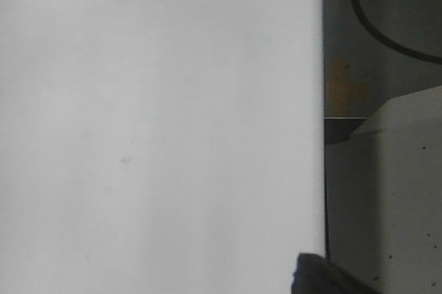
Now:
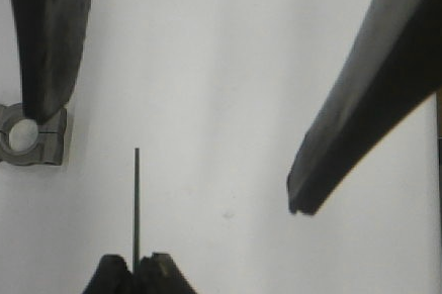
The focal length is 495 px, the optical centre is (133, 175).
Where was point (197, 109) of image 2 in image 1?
[96, 55]
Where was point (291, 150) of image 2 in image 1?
[187, 96]
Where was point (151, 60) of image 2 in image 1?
[49, 3]
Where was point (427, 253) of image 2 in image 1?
[309, 193]
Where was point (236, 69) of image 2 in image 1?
[135, 15]
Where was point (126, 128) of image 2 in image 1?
[23, 73]
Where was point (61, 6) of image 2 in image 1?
moved
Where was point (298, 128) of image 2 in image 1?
[195, 75]
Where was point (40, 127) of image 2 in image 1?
out of view
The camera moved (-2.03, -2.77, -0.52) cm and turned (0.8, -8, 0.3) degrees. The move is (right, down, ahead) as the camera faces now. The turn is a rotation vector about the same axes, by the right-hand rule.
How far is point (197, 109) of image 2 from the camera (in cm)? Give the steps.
In image 1: (96, 55)
Lens distortion: small
Corrected for the turn = (96, 55) rotated by (-0.8, 8, -0.3) degrees = (165, 62)
Disparity in y = 62 - 109 = -47 px
Pixels from centre = 62 - 175 = -113 px
Depth = (focal length * move down - pixels from centre * move ahead) / disparity = (495 * (-2.77) - (-113) * (-0.52)) / (-47) = (-1371.15 - 58.76) / (-47) = -1429.91 / (-47) = 30.4 cm
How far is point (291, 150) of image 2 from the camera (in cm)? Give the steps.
In image 1: (187, 96)
Lens distortion: small
Corrected for the turn = (187, 96) rotated by (-0.8, 8, -0.3) degrees = (258, 101)
Disparity in y = 101 - 150 = -49 px
Pixels from centre = 101 - 175 = -74 px
Depth = (focal length * move down - pixels from centre * move ahead) / disparity = (495 * (-2.77) - (-74) * (-0.52)) / (-49) = (-1371.15 - 38.48) / (-49) = -1409.63 / (-49) = 28.8 cm
